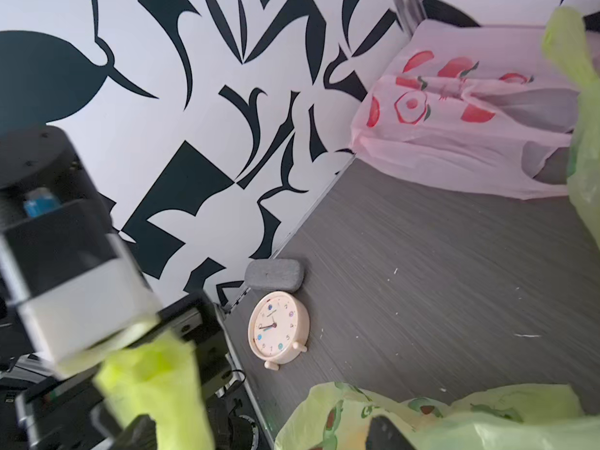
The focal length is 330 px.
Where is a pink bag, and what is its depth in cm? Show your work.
Pixel: (463, 119)
Edge pixels: (455, 190), (475, 27)
Size in the image = √((475 - 455)² + (190 - 27)²) = 164 px
Real size ≈ 26.9 cm
Depth = focal length · real size / size in the image = 330 · 26.9 / 164 = 54.1 cm
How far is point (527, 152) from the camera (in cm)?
45.4
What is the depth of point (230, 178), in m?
0.676
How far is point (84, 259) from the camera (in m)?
0.104
